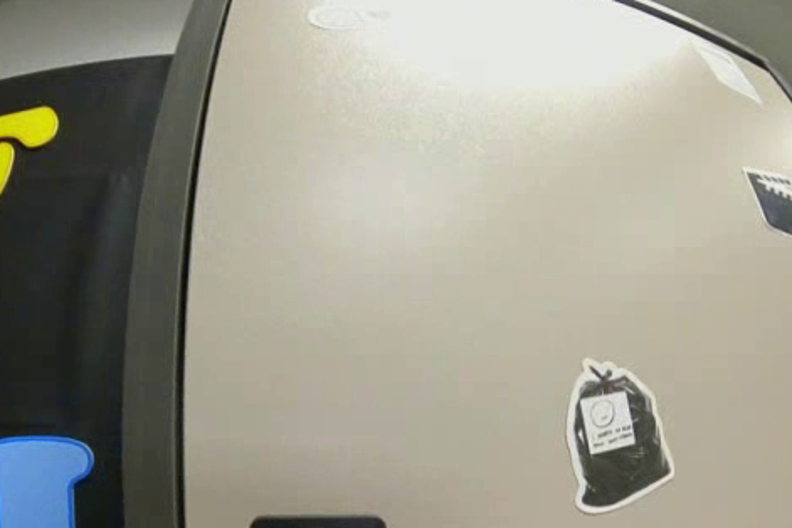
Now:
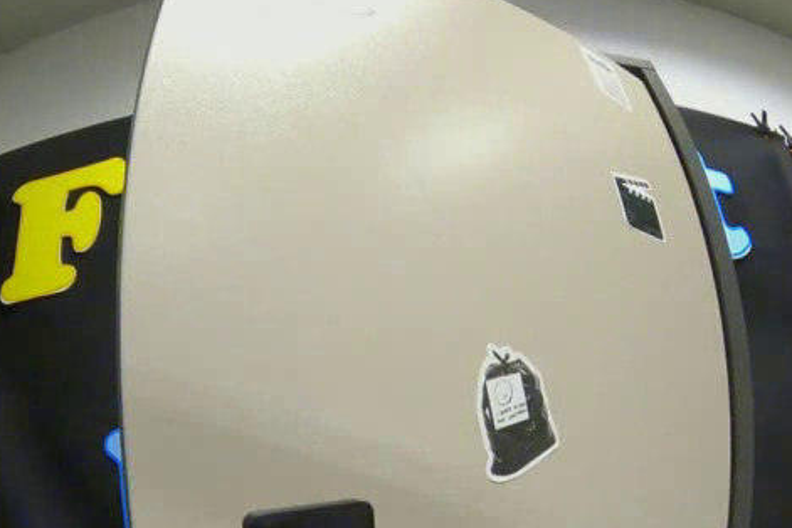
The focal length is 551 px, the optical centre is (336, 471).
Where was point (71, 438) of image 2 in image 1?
out of view
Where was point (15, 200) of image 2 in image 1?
out of view
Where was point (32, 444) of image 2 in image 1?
out of view
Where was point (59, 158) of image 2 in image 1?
out of view
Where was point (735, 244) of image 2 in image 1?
hidden
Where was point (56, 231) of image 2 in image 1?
out of view
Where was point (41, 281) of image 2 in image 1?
out of view
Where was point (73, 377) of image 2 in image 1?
out of view
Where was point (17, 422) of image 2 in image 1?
out of view
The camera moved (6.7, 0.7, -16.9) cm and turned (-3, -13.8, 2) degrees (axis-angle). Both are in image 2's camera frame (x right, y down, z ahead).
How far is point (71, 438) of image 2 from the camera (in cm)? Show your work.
Same point in image 1: out of view, so can't triangulate
Estimated depth ≈ 82.9 cm
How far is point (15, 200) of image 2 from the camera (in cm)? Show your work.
Same point in image 1: out of view, so can't triangulate
Estimated depth ≈ 81.8 cm
